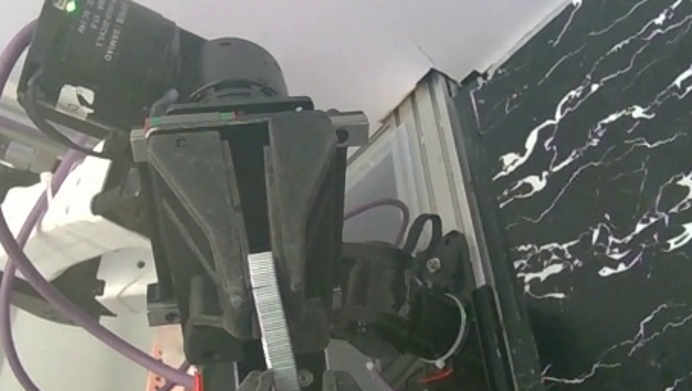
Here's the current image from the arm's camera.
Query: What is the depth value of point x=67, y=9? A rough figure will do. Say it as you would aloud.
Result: twenty-seven centimetres
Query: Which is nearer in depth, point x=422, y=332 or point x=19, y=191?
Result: point x=19, y=191
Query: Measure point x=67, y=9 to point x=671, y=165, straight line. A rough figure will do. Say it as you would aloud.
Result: forty-two centimetres
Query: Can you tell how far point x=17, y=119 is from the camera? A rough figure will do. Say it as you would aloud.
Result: seventy-three centimetres
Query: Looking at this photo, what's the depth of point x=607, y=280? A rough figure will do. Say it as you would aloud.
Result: fifty centimetres
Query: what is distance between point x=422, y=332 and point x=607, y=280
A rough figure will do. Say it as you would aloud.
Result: fifteen centimetres
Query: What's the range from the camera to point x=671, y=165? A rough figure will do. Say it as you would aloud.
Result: fifty centimetres
